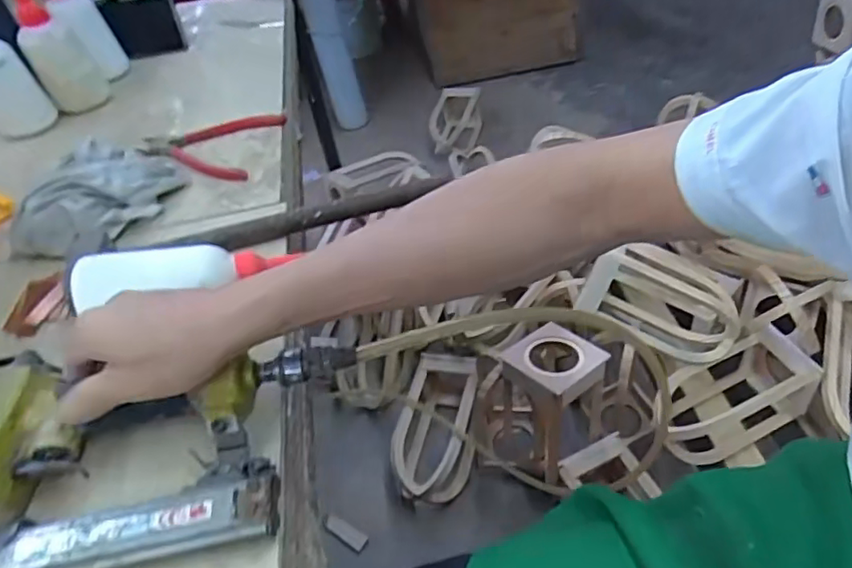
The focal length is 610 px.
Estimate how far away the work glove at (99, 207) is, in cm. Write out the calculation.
Edge pixels: (11, 253), (171, 159)
True size across the line of sight ≈ 17.2 cm
Size in the image = √((171 − 11)² + (253 − 159)²) = 186 px
Distance = focal length × true size / size in the image = 610 × 17.2 / 186 = 56.4 cm
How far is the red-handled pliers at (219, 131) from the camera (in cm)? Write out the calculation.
Edge pixels: (144, 151), (287, 119)
True size across the line of sight ≈ 15.5 cm
Size in the image = √((287 − 144)² + (151 − 119)²) = 147 px
Distance = focal length × true size / size in the image = 610 × 15.5 / 147 = 64.3 cm
